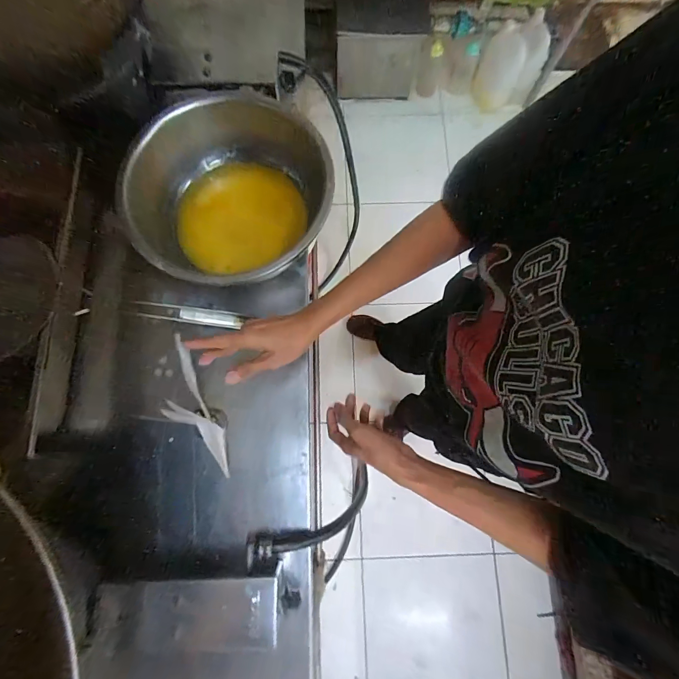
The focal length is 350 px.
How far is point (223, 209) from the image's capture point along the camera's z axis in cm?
67.8

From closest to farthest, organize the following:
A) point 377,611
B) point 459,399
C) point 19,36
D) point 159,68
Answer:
point 459,399, point 19,36, point 159,68, point 377,611

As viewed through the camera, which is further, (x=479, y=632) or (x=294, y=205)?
(x=479, y=632)

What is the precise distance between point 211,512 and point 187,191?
0.58m

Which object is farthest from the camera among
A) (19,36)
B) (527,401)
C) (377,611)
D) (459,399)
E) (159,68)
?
(377,611)

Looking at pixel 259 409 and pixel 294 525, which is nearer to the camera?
pixel 294 525

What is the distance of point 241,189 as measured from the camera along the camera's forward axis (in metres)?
0.68

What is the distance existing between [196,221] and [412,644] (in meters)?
1.58

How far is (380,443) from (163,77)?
0.79 m

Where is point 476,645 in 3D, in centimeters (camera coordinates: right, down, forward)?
(51.9, 116.0, 132.4)

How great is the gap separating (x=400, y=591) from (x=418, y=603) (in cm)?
8.6

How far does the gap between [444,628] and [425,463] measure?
1.35 meters

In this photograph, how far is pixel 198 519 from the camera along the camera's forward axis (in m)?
0.56

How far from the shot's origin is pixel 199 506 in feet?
1.88

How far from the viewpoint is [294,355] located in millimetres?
436

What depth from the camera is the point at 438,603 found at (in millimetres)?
1374

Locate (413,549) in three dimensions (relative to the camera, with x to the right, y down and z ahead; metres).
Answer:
(0.291, 0.830, 1.382)

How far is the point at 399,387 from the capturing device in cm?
149.2

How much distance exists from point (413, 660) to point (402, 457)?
1331 mm

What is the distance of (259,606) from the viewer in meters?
0.47

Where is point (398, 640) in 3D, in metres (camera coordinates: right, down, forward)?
(0.215, 1.102, 1.281)

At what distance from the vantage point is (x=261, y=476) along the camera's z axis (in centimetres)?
60.3

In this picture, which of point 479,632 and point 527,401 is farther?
point 479,632
